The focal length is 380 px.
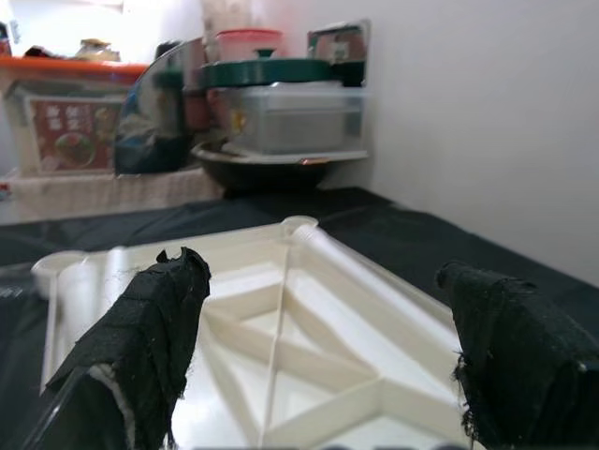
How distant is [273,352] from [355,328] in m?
0.106

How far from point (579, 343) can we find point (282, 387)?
290 millimetres

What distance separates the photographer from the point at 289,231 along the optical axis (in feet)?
1.945

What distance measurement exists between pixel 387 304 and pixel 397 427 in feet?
0.451

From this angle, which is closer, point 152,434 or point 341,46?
point 152,434

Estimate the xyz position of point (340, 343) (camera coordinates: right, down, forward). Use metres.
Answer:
(0.036, 0.114, 0.361)

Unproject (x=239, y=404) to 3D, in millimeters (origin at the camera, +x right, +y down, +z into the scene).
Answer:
(-50, 143, 299)

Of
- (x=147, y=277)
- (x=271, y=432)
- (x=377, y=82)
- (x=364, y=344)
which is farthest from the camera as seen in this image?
(x=377, y=82)

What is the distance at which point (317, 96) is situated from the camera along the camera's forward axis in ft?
2.662

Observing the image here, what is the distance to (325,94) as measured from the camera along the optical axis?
32.12 inches

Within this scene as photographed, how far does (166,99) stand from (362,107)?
59.8cm

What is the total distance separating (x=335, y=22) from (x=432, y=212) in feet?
1.869

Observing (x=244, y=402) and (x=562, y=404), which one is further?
(x=244, y=402)

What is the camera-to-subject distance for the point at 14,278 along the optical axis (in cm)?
48.8

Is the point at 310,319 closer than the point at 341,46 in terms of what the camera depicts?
Yes

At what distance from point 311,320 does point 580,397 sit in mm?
348

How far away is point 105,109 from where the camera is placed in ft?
3.325

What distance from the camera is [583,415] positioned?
2.42 inches

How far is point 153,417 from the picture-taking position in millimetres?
71

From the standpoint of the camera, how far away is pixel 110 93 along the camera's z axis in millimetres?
1007

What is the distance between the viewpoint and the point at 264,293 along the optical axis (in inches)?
17.06

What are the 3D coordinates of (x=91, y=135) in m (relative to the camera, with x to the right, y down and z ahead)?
(-0.572, -0.240, 1.020)

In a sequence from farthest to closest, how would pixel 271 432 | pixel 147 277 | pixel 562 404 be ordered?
pixel 271 432, pixel 147 277, pixel 562 404
